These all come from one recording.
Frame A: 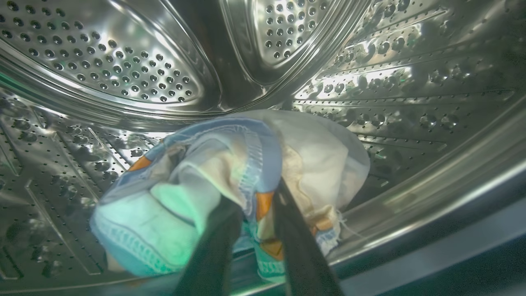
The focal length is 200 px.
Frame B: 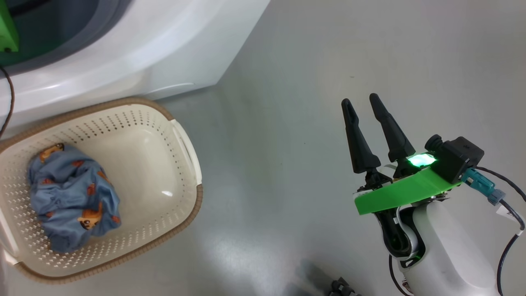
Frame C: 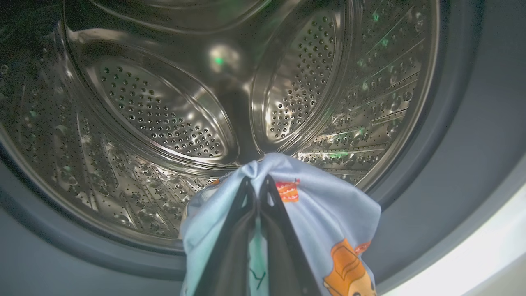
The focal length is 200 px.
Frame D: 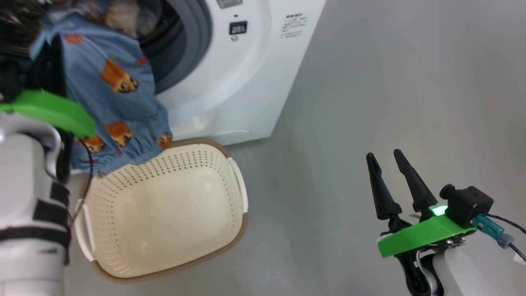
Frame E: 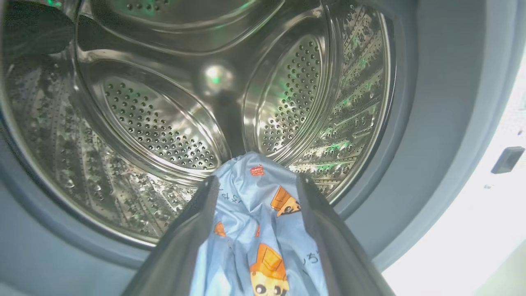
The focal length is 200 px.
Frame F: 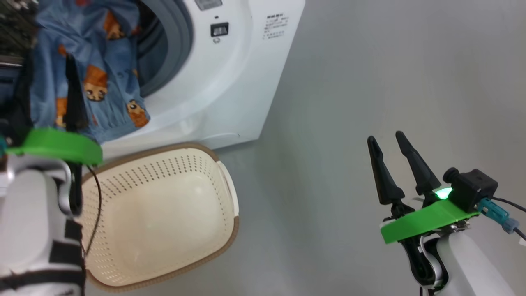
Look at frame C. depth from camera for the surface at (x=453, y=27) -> 118 millimetres
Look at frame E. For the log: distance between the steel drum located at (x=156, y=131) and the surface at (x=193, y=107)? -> 101 millimetres
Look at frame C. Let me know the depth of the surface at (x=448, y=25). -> 121 millimetres
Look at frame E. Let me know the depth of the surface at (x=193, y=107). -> 416 millimetres
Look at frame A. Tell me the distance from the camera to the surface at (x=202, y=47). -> 259 millimetres
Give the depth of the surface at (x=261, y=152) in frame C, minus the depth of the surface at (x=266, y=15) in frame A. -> 222 millimetres
